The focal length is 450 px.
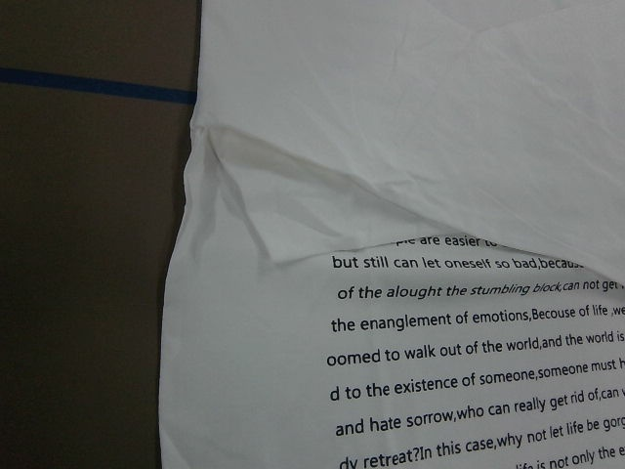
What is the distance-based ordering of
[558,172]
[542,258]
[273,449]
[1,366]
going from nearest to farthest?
[1,366] < [273,449] < [542,258] < [558,172]

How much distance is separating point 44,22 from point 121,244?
155 mm

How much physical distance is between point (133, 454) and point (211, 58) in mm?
265

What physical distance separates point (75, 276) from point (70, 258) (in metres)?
0.011

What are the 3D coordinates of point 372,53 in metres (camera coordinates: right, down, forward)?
(0.048, -0.148, 0.366)

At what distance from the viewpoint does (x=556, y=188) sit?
0.396m

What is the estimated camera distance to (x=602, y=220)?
40.0 cm

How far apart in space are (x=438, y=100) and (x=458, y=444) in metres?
0.267

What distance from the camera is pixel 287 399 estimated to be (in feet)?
0.976

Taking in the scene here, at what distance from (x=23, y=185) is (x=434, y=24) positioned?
33.8 centimetres

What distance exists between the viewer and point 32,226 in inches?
10.73

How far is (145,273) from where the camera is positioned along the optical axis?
0.941 feet

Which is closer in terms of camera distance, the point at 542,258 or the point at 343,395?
the point at 343,395

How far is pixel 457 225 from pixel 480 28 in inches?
7.37

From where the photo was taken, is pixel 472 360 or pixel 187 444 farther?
pixel 472 360

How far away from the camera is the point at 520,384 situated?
0.351m

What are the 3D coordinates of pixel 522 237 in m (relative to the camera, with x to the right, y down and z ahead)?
(0.173, 0.001, 0.374)

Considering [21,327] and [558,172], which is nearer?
[21,327]

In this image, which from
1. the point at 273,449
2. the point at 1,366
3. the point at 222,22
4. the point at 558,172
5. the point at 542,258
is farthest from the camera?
the point at 558,172

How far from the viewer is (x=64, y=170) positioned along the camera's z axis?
0.930 ft

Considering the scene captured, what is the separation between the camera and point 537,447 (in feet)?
1.132

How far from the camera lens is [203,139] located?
31.2 cm

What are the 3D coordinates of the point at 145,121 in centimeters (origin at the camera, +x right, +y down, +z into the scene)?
(-11.2, -7.7, 30.3)
